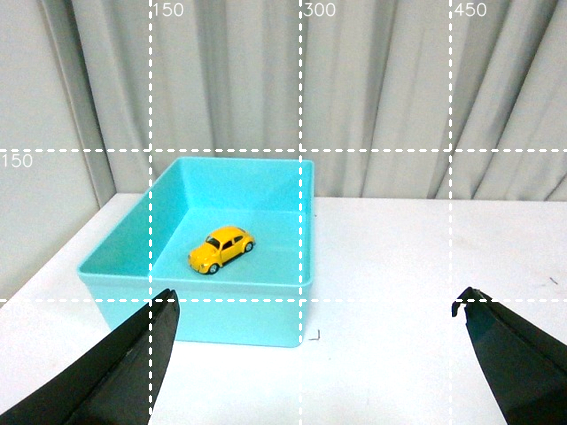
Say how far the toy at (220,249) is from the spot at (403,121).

37.3 cm

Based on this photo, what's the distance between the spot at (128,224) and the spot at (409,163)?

47.9 cm

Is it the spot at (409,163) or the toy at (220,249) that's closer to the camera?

the toy at (220,249)

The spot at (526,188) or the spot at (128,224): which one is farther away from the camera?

the spot at (526,188)

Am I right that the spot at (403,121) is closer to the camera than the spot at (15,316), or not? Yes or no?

no

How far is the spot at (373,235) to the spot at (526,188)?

30.5 cm

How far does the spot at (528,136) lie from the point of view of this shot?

59.8 cm

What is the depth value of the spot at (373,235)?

61.1 cm

